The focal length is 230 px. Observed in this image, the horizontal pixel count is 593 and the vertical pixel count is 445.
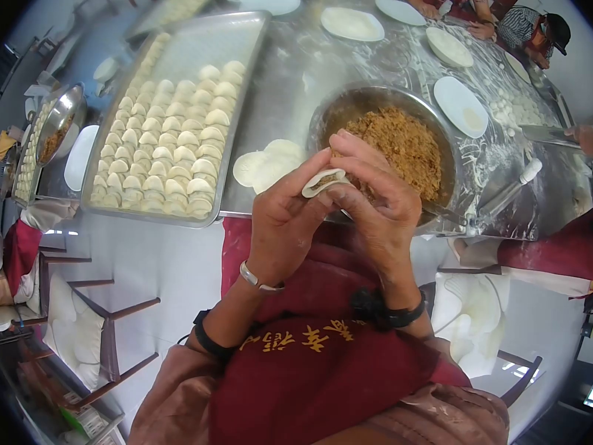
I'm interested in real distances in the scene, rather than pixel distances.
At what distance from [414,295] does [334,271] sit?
6.34 inches

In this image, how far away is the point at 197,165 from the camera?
1.263 ft

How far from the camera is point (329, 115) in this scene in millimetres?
360

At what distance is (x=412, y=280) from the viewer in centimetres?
23.9

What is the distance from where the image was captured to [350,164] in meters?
0.197

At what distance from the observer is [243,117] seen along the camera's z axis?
0.401m

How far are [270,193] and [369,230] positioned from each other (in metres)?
0.097

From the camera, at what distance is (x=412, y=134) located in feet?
1.094

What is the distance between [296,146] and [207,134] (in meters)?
0.176

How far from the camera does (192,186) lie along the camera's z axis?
378 mm

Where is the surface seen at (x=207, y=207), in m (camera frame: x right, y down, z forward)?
(-0.156, -0.026, 0.381)

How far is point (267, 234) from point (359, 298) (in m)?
0.169

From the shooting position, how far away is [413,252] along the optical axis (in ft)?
3.771

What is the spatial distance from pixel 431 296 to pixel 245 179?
0.613m

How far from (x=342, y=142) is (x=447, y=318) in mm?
572

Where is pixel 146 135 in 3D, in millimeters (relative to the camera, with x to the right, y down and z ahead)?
(-318, -181, 382)

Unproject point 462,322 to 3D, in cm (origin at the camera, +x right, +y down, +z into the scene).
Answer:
(47.2, 28.8, 47.8)

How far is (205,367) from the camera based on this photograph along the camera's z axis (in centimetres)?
22.4
